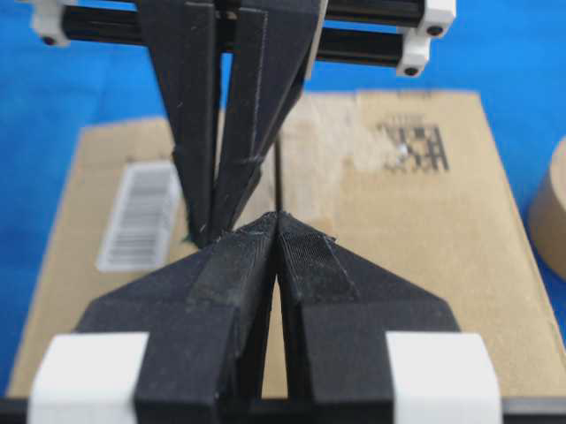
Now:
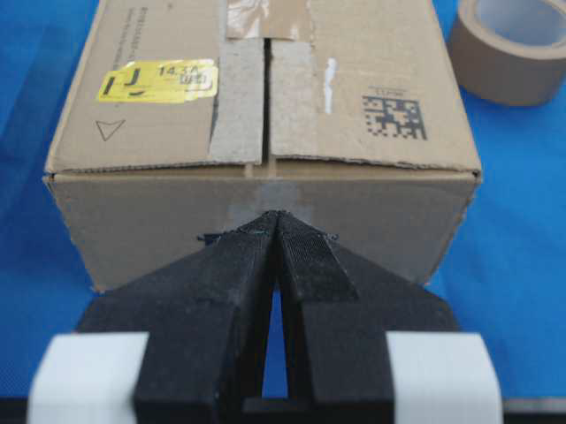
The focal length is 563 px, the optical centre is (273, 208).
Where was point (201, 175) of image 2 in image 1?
out of view
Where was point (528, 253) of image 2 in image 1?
out of view
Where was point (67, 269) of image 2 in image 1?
out of view
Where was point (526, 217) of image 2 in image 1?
out of view
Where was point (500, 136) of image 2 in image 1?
out of view
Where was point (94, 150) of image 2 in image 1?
out of view
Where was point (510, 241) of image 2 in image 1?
out of view
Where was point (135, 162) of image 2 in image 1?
out of view
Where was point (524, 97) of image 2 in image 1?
out of view
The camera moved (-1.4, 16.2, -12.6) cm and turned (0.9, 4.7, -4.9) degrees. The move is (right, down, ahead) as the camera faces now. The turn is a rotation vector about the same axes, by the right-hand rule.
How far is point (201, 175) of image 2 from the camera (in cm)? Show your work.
Same point in image 1: out of view, so can't triangulate
Estimated depth ~ 24.9 cm
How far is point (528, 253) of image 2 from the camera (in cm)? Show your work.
Same point in image 1: out of view, so can't triangulate
Estimated depth ~ 36.3 cm
